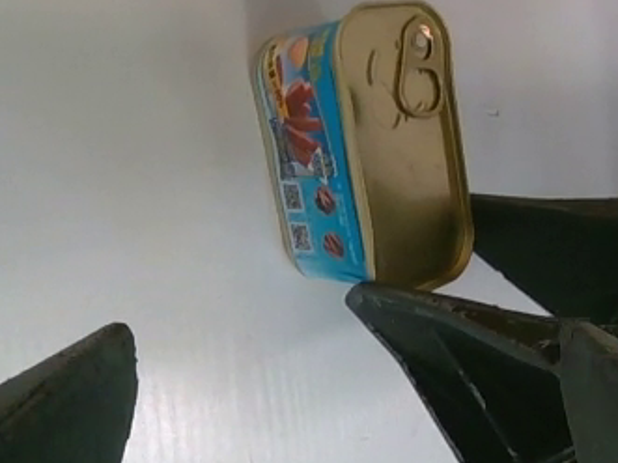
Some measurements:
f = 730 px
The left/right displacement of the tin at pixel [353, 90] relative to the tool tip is 2 mm to the right.
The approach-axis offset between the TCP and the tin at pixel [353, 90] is 110 mm.
